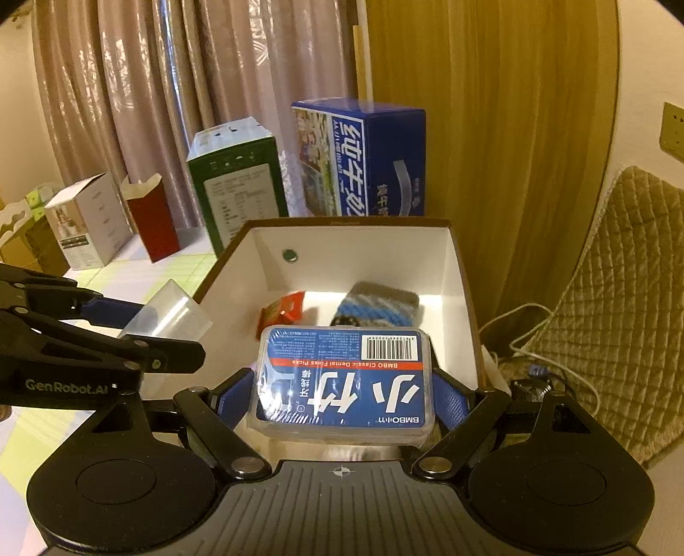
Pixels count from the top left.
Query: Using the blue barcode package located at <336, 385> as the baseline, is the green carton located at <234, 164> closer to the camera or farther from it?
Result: Farther
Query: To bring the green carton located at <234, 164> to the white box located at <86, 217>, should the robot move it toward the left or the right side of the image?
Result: Left
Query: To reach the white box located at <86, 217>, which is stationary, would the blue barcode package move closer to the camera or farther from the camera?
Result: Farther
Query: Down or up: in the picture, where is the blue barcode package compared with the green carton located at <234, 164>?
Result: Down
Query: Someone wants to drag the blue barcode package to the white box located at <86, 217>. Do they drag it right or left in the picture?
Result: Left
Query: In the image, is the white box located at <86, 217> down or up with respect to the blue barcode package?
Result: Up
